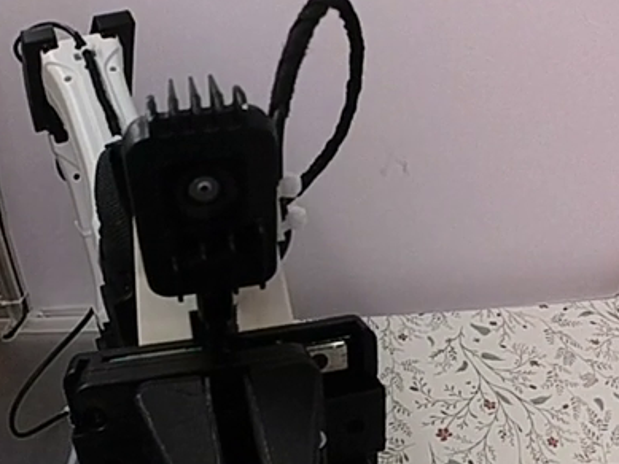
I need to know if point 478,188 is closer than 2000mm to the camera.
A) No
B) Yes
B
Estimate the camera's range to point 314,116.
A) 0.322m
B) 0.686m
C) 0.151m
B
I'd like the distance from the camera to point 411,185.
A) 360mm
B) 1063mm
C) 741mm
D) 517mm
C
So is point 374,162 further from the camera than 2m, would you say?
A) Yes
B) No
B
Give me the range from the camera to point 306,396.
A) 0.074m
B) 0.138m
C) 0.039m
B
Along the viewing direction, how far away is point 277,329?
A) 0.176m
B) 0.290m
A
